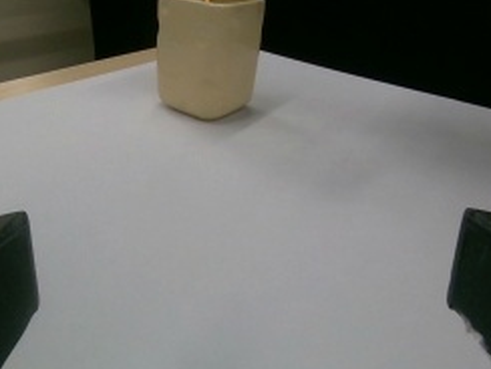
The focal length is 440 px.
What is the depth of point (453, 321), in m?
0.234
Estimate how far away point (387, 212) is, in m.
0.319
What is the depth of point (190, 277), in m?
0.248
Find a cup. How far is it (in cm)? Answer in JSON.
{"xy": [210, 51], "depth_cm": 39.1}
